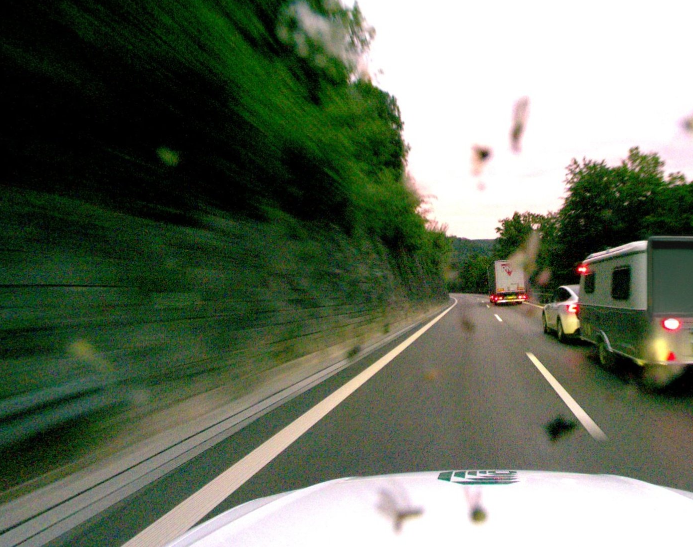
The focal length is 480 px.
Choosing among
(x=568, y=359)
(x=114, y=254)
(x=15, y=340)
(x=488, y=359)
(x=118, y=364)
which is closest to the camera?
(x=15, y=340)

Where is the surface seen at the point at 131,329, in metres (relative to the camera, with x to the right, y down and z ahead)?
(-2.27, 0.63, 6.17)

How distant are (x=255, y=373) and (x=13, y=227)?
373 centimetres

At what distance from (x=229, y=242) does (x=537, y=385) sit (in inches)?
228

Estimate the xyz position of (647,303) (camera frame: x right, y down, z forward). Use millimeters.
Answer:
(3927, 385, 5629)

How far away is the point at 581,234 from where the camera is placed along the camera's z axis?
56859 mm

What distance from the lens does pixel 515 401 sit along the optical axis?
617 centimetres

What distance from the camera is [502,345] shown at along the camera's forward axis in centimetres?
1244

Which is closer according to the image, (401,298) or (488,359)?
(488,359)

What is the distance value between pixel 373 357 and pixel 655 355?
7157 millimetres

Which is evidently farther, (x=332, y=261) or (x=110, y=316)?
(x=332, y=261)

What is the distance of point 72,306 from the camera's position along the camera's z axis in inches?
222

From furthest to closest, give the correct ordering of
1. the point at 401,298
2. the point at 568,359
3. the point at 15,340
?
the point at 401,298 > the point at 568,359 > the point at 15,340

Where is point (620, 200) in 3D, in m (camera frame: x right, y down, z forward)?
(34.40, -9.33, 55.28)

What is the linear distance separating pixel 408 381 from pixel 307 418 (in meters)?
2.47

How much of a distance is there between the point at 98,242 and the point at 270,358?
3524mm

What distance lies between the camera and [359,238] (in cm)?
1966

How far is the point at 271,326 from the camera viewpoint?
953 cm

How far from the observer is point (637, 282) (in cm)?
617

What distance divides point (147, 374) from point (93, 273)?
120 centimetres

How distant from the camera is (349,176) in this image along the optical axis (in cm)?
1510

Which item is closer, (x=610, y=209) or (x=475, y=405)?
(x=475, y=405)

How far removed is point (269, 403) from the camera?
733 centimetres
